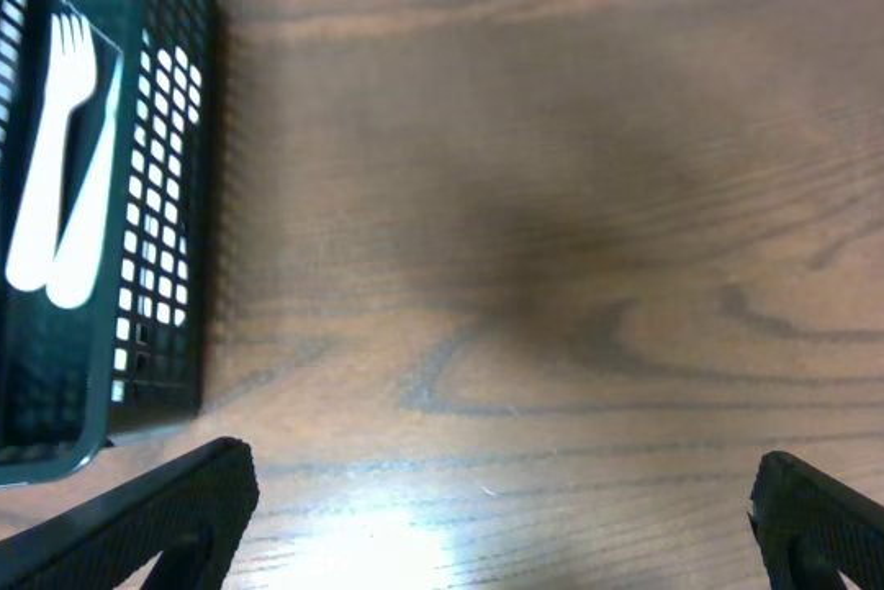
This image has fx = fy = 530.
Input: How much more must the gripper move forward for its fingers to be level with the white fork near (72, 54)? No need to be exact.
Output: About 27 cm.
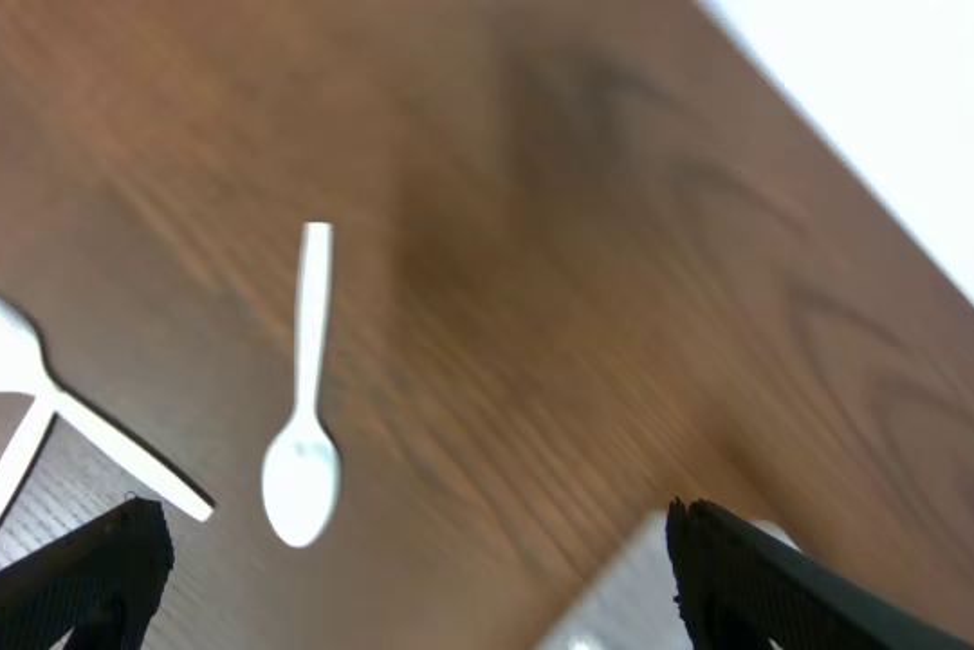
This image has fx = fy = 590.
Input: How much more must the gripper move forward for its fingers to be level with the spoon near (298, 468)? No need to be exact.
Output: About 17 cm.
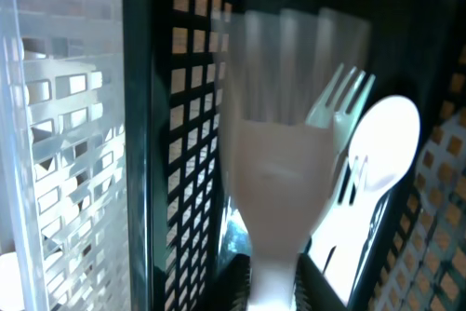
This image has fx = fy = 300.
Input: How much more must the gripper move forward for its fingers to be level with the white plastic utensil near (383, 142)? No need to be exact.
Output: About 8 cm.
